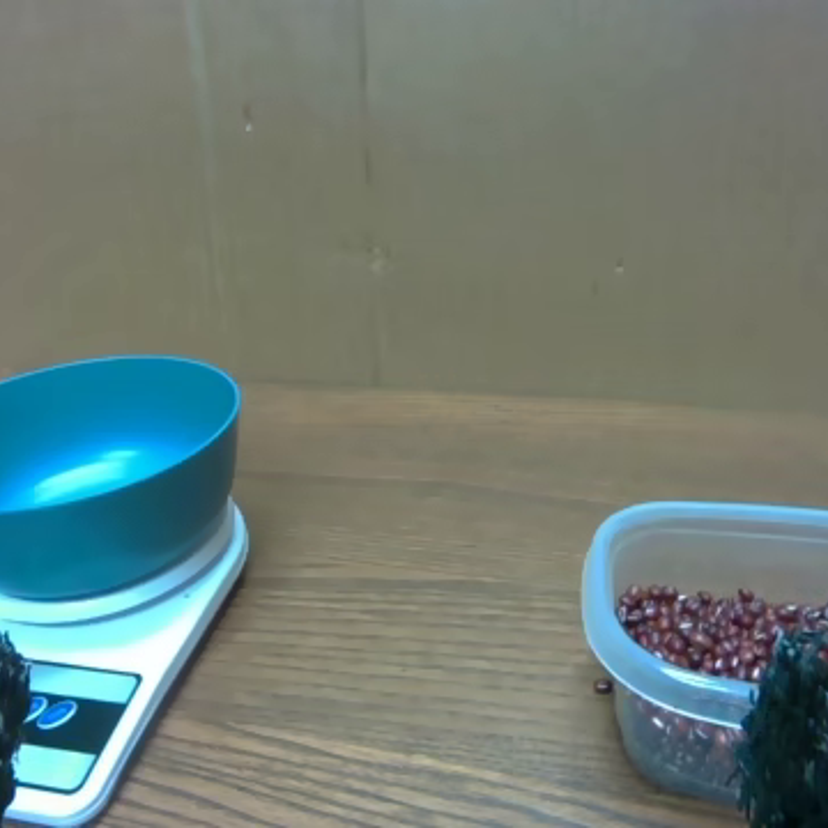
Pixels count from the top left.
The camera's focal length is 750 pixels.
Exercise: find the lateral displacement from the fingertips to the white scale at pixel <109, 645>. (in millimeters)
132 millimeters left
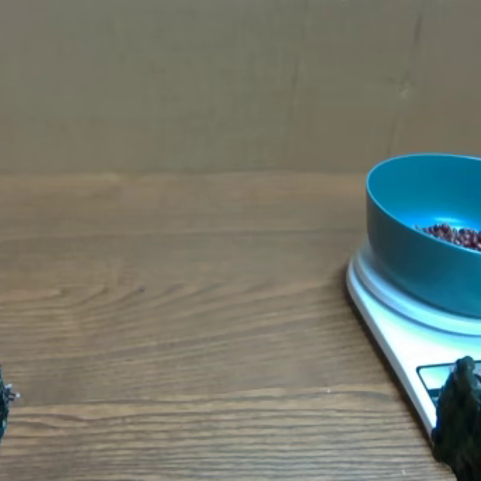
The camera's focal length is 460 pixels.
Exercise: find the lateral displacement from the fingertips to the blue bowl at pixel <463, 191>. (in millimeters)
209 millimeters right
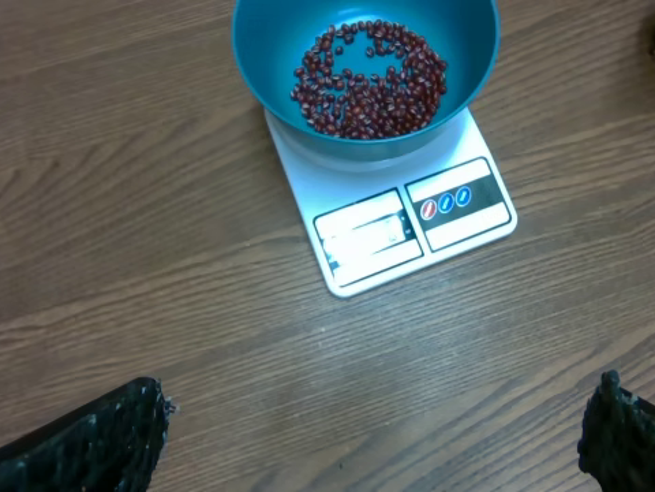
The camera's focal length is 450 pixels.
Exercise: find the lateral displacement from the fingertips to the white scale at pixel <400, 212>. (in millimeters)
13 millimeters right
